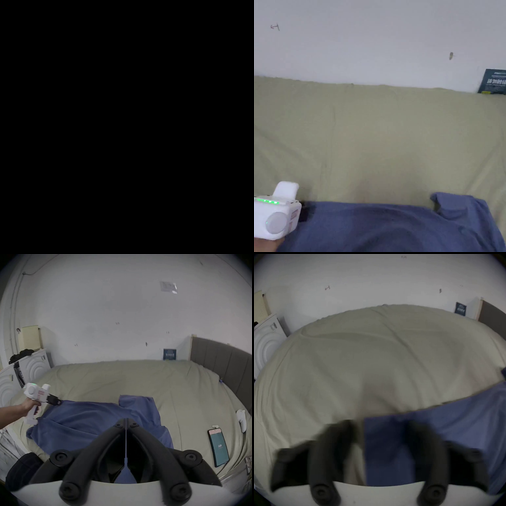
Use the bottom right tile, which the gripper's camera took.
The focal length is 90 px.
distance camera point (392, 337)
about 0.193 m
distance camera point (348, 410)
about 0.107 m
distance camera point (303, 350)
about 0.219 m
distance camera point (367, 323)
about 0.268 m
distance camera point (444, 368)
about 0.132 m
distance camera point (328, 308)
about 0.594 m
